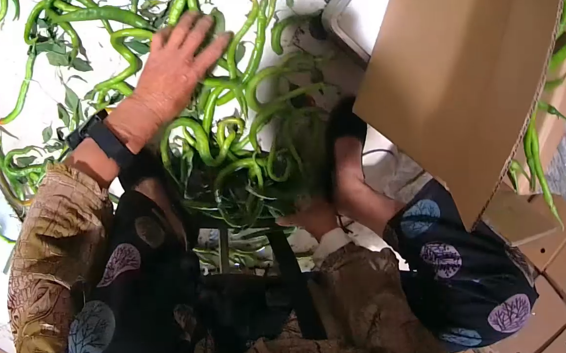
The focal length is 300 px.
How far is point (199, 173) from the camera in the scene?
564 millimetres

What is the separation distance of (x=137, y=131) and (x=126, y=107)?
39 mm

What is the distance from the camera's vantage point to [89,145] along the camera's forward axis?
281mm

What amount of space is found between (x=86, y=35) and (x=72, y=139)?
20.9 cm

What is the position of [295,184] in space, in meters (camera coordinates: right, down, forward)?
(0.024, 0.017, 0.592)

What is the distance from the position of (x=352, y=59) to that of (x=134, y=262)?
1.622 ft

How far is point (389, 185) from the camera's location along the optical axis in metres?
0.70

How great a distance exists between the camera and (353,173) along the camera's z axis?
1.848 feet

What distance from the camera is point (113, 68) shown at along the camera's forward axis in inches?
16.32

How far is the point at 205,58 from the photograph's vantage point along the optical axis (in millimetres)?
373

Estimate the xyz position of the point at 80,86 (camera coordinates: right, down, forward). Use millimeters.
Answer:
(-342, -141, 408)

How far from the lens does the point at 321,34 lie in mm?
476

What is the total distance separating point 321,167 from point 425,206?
0.730 feet

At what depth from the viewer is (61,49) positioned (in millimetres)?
364

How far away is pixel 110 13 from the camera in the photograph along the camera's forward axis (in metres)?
0.34

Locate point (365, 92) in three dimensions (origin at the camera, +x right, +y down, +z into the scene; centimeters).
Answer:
(12.5, -12.3, 42.9)
